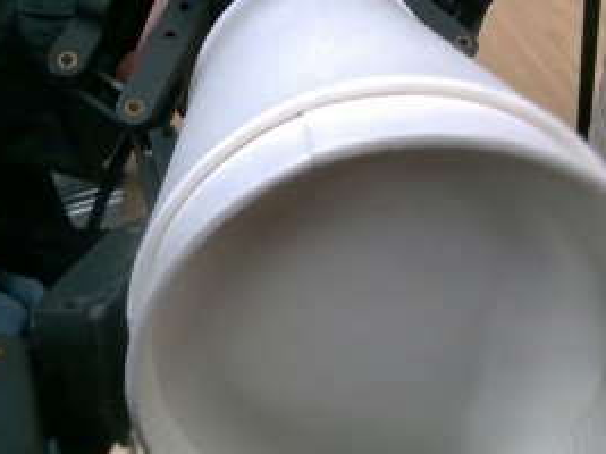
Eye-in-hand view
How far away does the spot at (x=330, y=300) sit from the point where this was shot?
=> Roughly 6.6 cm.
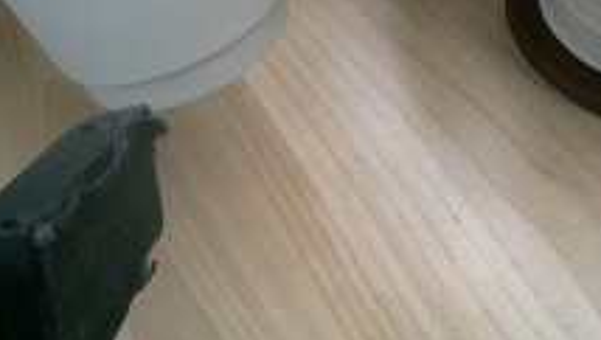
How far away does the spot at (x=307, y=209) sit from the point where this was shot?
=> Roughly 20.8 cm.
